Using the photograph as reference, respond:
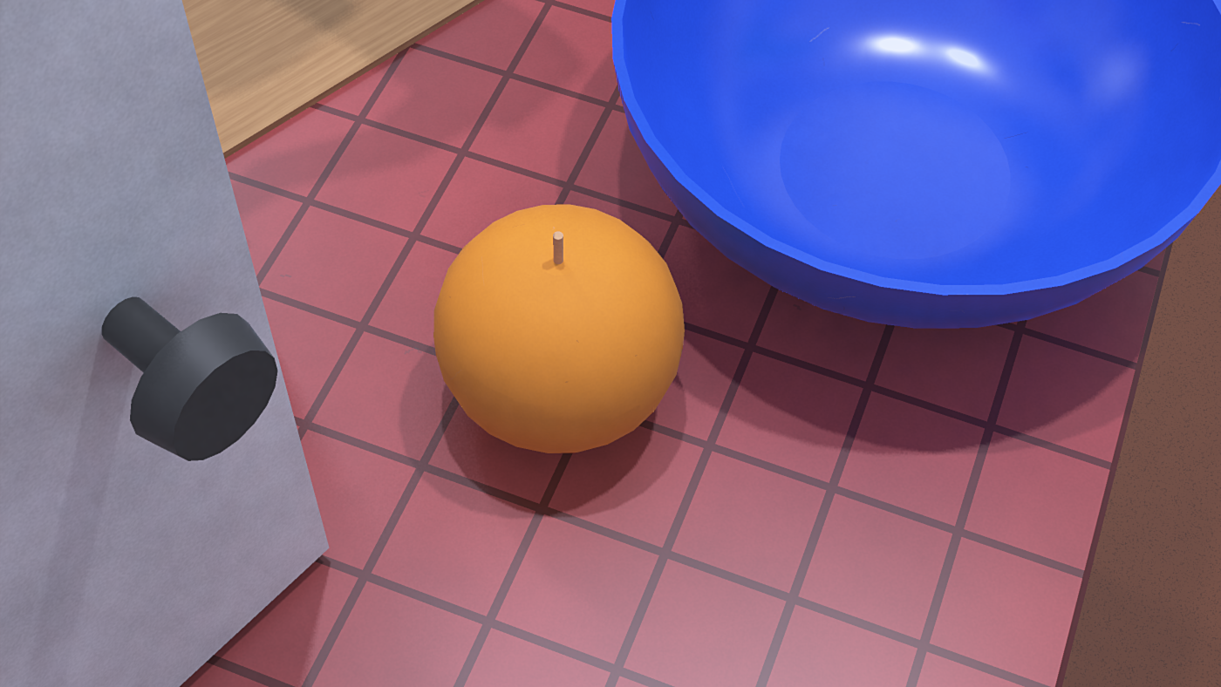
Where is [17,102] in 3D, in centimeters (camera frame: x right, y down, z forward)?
(-9.0, -3.7, 25.0)

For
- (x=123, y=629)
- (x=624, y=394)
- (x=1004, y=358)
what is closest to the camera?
(x=123, y=629)

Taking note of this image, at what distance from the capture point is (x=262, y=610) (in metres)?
0.423

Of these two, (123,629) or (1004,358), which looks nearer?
(123,629)

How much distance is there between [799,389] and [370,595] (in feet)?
0.433

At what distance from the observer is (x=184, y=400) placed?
28.1 cm

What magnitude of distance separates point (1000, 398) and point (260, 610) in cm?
21.0

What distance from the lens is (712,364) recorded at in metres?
0.468

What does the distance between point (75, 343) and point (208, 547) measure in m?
0.094

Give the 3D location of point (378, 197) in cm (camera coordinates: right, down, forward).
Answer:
(-7.0, -4.4, 49.9)

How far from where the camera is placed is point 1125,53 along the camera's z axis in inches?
19.67

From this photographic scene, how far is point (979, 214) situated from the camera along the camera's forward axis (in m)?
0.495

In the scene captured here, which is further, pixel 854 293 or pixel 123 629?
pixel 854 293

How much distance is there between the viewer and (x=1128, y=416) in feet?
1.518

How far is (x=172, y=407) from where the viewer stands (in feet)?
0.925

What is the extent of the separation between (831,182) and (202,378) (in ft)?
0.866

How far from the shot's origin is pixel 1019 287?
411 millimetres

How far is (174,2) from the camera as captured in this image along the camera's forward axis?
0.264 metres

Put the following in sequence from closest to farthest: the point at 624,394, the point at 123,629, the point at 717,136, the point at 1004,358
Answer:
the point at 123,629 < the point at 624,394 < the point at 1004,358 < the point at 717,136

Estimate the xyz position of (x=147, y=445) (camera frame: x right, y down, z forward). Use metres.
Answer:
(-0.093, 0.021, 0.332)

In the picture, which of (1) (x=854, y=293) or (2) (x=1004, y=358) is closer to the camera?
(1) (x=854, y=293)

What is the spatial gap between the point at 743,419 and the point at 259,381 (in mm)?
191

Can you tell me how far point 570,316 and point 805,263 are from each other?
0.200 feet
